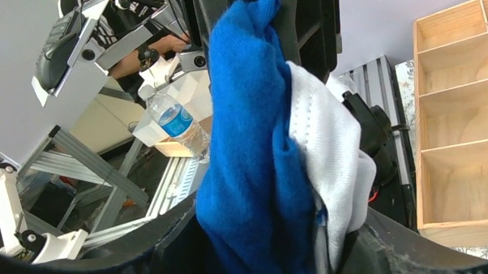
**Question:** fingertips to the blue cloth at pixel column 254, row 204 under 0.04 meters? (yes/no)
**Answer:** no

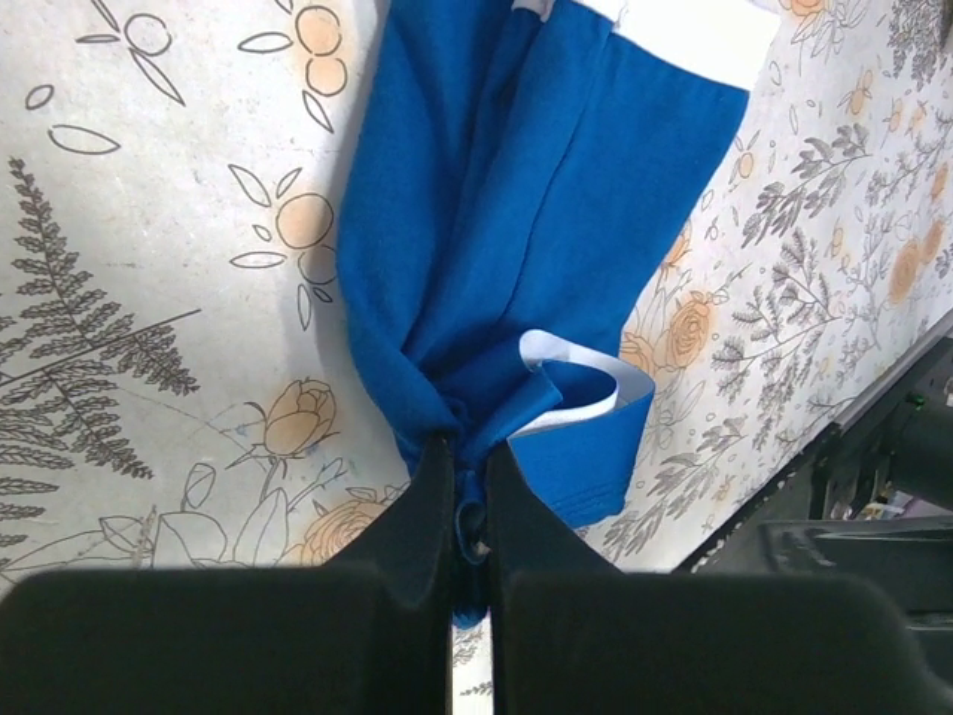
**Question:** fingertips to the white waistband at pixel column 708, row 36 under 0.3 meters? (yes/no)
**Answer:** yes

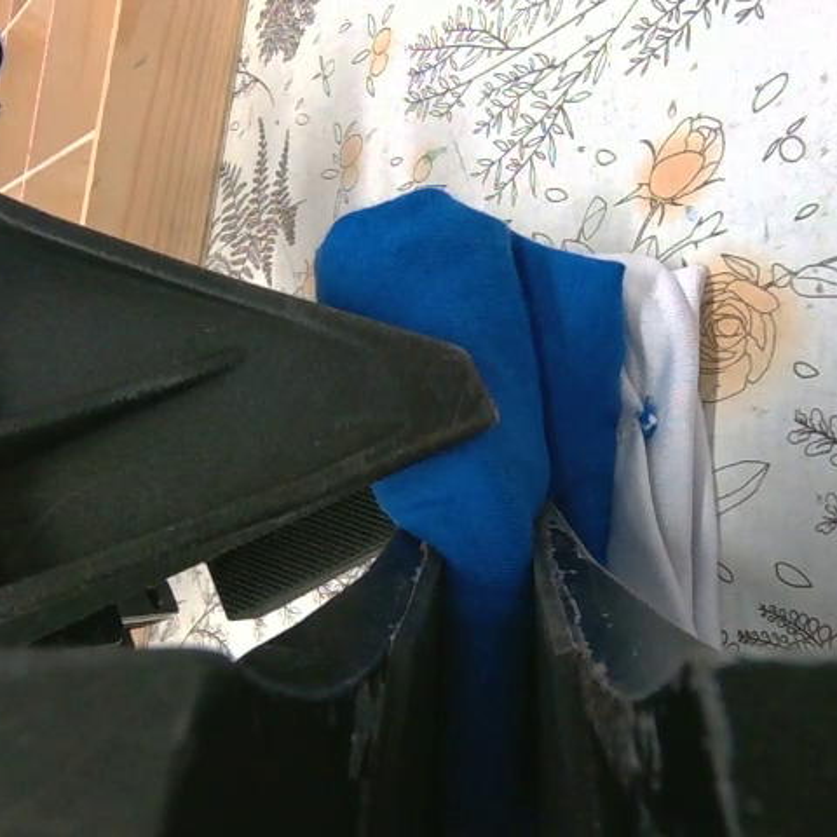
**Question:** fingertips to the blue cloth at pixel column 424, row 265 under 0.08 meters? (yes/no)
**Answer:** yes

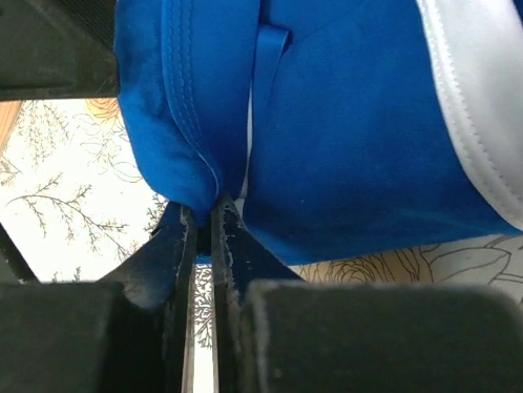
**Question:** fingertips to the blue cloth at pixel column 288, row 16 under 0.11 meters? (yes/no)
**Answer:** yes

